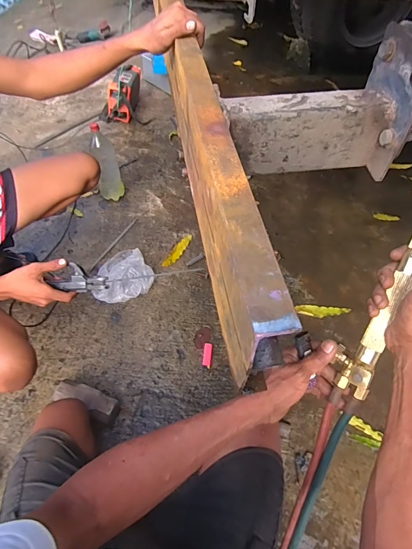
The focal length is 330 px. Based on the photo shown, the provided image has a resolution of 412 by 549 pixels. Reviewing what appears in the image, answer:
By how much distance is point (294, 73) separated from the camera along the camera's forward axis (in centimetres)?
217.4

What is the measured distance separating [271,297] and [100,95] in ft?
6.346

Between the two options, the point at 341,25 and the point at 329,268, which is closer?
the point at 329,268

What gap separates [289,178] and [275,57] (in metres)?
1.266

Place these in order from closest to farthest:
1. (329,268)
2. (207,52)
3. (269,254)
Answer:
(269,254), (329,268), (207,52)

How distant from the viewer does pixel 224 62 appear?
208.2 centimetres

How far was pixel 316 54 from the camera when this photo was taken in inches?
79.88

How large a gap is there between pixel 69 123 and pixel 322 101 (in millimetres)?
1569

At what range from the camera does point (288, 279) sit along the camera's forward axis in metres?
1.148

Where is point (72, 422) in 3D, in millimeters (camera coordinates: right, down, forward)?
(-271, 300, 669)

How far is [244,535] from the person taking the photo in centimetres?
48.6

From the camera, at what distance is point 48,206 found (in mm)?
944

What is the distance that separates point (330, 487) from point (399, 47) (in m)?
0.867

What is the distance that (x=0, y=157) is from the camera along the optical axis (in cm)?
152.8

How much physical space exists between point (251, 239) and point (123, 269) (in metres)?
0.800

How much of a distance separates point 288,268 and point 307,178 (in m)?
0.552

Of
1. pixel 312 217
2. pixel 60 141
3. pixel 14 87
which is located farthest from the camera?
pixel 60 141

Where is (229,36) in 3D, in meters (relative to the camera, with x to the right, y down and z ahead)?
(0.167, -1.680, 2.333)

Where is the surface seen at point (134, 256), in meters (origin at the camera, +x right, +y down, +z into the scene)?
(-0.243, -0.062, 1.125)

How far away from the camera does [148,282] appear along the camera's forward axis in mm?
1060

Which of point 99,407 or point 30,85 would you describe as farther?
point 99,407

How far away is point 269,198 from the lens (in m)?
1.407
